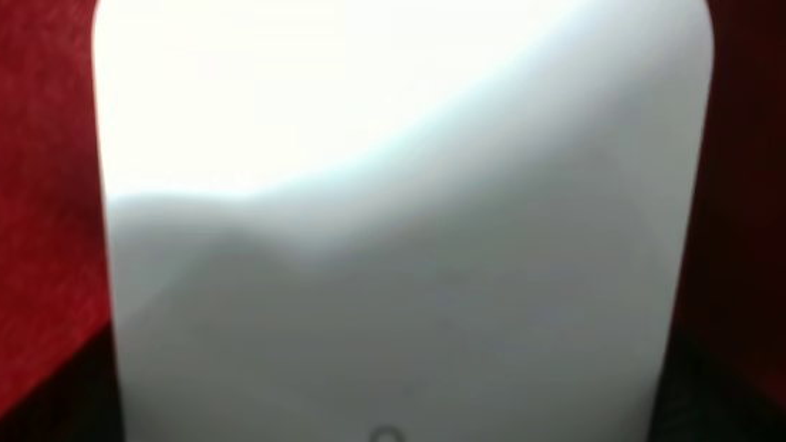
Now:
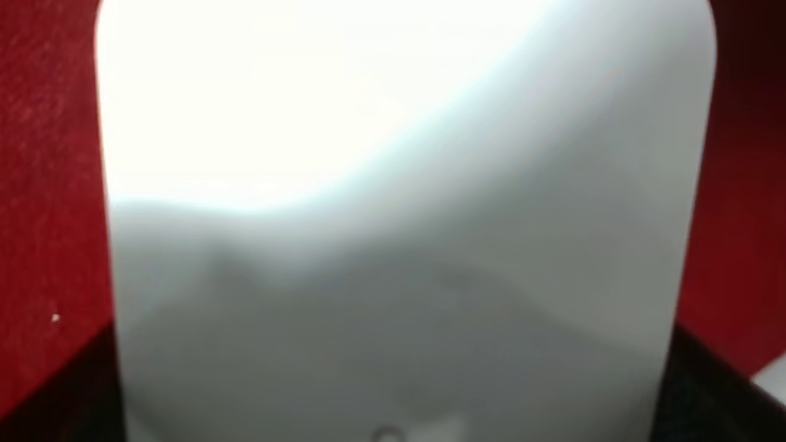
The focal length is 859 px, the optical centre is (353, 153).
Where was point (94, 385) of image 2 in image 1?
on the gripper
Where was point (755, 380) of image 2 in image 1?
out of view
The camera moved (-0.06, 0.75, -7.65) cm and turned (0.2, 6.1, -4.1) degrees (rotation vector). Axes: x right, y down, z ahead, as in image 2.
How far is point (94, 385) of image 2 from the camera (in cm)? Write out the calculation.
In image 1: it moves with the camera, so can't triangulate
Depth by eye ~ 8.4 cm
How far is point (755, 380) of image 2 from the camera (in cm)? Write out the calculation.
In image 1: out of view, so can't triangulate
Depth by eye ~ 23.9 cm
